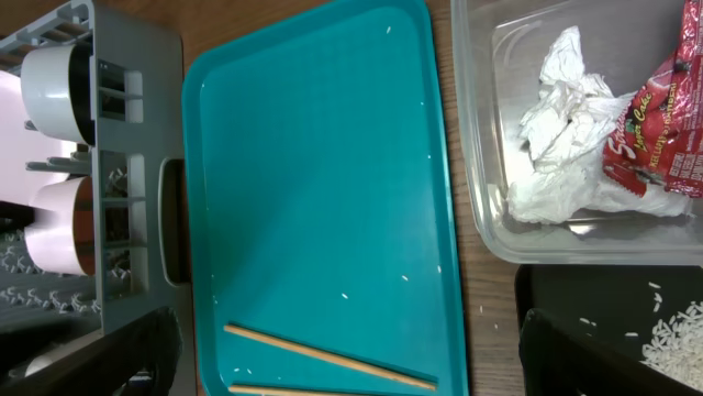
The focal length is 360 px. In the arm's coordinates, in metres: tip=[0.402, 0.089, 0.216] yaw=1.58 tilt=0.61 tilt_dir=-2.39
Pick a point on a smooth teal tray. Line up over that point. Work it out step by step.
Smooth teal tray: at (325, 264)
Spot straight below the gripper: (463, 240)
Error right in the picture ≈ -0.131 m
Error up in the picture ≈ -0.030 m
Picture right, in the arm's axes = (cos(yaw), sin(yaw)) = (cos(1.58), sin(1.58)) = (-0.009, 1.000)
Picture up, in the arm's axes = (-sin(yaw), cos(yaw)) = (-1.000, -0.009)
Move = error right * picture right + error up * picture up = -0.131 * (-0.009, 1.000) + (-0.030) * (-1.000, -0.009) = (0.031, -0.131) m
Target = tip + move = (0.402, 0.089) + (0.031, -0.131) = (0.433, -0.042) m
Distance to move = sqrt(0.031^2 + (-0.131)^2) = 0.135 m
Already lined up (within 0.02 m)? 0.135 >= 0.02, so no
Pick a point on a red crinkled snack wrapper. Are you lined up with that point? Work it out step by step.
Red crinkled snack wrapper: at (653, 152)
Spot straight below the gripper: (463, 240)
Error right in the picture ≈ 0.110 m
Error up in the picture ≈ 0.061 m
Picture right, in the arm's axes = (cos(yaw), sin(yaw)) = (cos(1.58), sin(1.58)) = (-0.009, 1.000)
Picture up, in the arm's axes = (-sin(yaw), cos(yaw)) = (-1.000, -0.009)
Move = error right * picture right + error up * picture up = 0.110 * (-0.009, 1.000) + 0.061 * (-1.000, -0.009) = (-0.062, 0.109) m
Target = tip + move = (0.402, 0.089) + (-0.062, 0.109) = (0.340, 0.198) m
Distance to move = sqrt((-0.062)^2 + 0.109^2) = 0.125 m
Lined up (within 0.02 m)? 0.125 >= 0.02, so no
